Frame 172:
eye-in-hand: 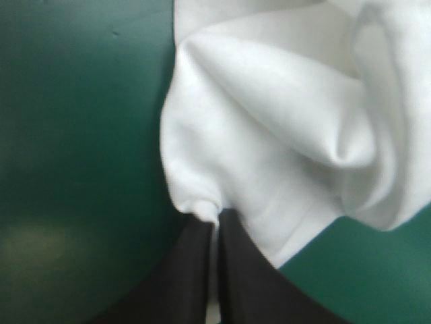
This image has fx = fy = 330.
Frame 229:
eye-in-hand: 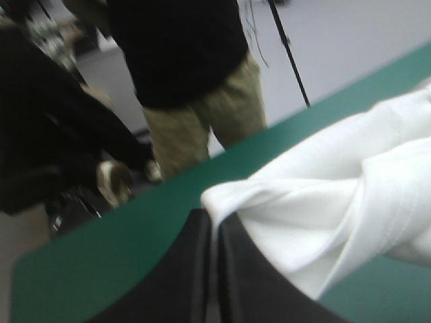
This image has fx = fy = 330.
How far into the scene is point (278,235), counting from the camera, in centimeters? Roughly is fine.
13 centimetres
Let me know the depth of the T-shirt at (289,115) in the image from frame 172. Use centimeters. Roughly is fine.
10 centimetres
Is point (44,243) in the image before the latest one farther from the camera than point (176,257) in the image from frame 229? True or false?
True
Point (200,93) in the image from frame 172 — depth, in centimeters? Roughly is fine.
10 centimetres
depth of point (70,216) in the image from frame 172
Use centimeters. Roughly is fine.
11 centimetres
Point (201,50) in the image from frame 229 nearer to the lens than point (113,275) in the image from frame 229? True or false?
False
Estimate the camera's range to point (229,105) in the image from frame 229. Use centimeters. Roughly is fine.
91 centimetres
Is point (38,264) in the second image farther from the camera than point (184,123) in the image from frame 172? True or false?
True
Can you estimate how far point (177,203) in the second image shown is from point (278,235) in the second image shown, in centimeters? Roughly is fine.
61 centimetres
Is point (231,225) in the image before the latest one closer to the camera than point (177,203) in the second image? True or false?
True
